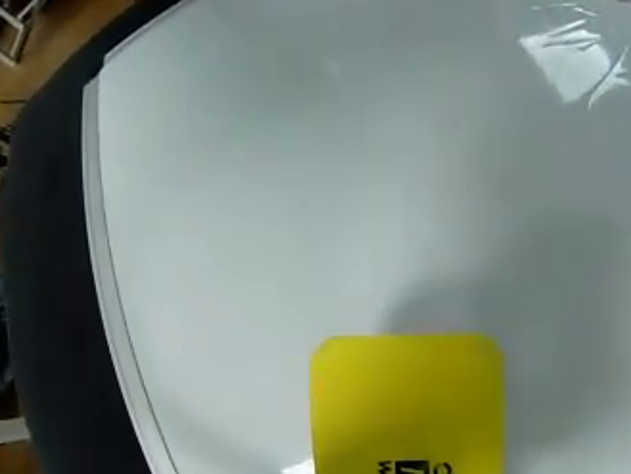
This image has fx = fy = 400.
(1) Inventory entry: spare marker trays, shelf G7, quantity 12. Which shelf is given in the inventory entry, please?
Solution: Shelf G7.
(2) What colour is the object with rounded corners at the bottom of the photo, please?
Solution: It is yellow.
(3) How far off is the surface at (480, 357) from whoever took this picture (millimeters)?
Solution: About 83 mm
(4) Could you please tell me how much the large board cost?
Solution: I'm sorry, but the photo can't tell me what the board cost.
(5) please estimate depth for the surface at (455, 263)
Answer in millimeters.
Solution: About 159 mm
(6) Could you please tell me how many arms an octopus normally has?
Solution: An octopus normally has eight arms.
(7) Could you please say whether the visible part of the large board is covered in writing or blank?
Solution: The visible part of the board looks blank.
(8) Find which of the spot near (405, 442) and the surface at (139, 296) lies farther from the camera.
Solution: The surface at (139, 296)
